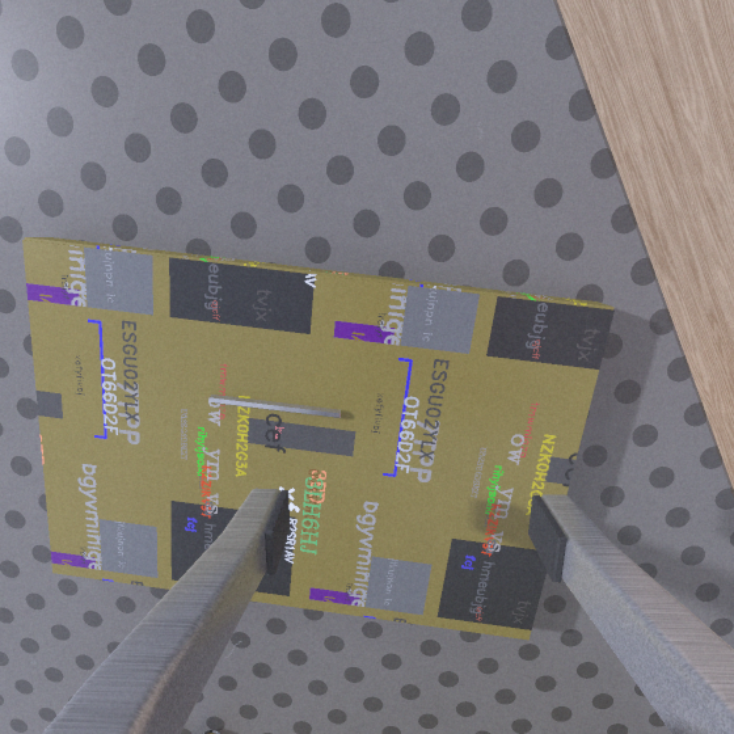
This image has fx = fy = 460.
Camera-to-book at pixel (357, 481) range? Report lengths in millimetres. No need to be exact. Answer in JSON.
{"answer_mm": 190}

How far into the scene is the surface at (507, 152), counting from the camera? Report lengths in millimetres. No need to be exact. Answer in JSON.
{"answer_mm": 168}

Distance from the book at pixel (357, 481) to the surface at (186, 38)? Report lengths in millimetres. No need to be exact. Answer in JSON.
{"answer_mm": 178}

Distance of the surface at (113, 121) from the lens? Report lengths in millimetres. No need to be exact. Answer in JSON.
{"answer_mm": 174}

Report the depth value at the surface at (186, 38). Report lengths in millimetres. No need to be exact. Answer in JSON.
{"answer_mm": 165}

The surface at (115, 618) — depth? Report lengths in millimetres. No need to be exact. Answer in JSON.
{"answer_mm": 238}

